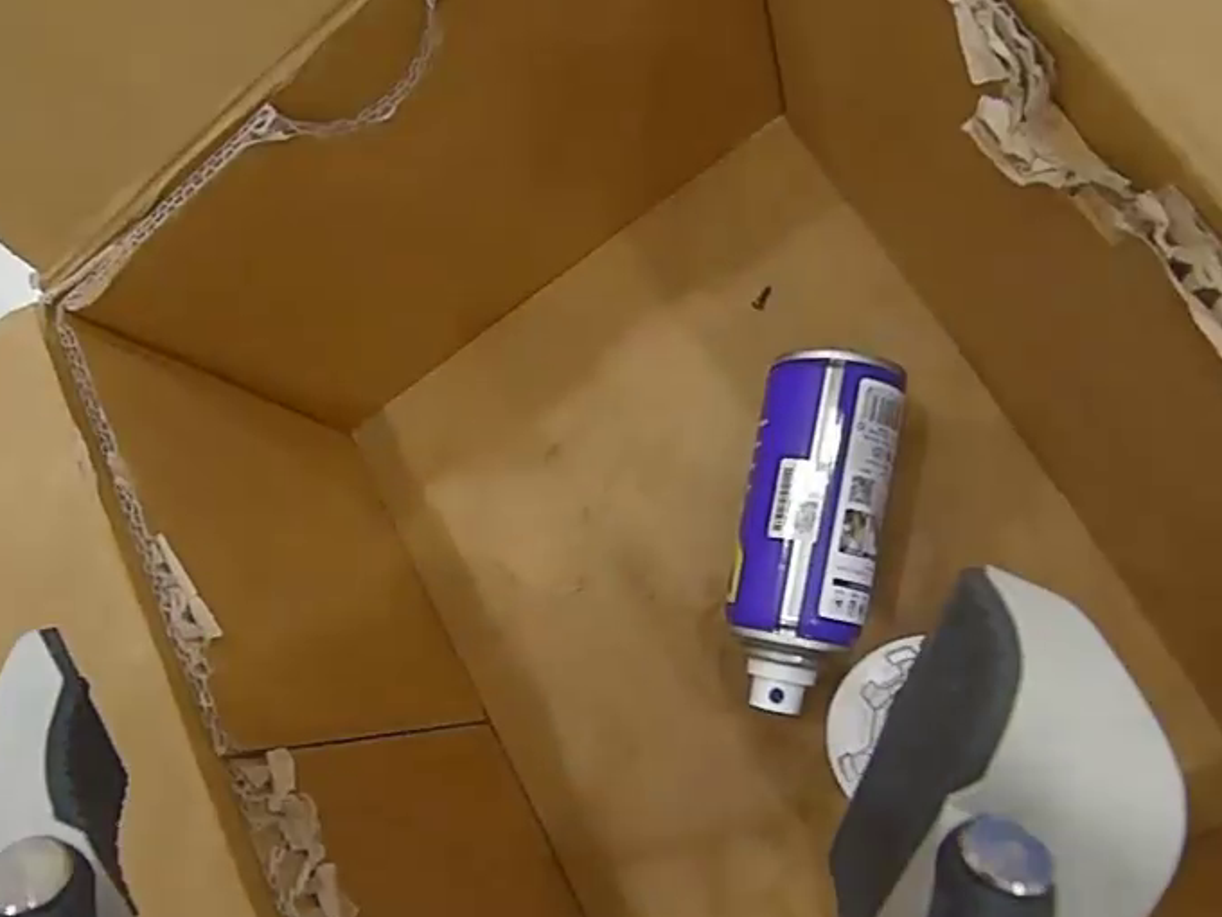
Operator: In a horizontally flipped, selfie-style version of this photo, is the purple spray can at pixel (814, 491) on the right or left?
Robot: Left
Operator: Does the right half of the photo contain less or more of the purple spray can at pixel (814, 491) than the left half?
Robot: More
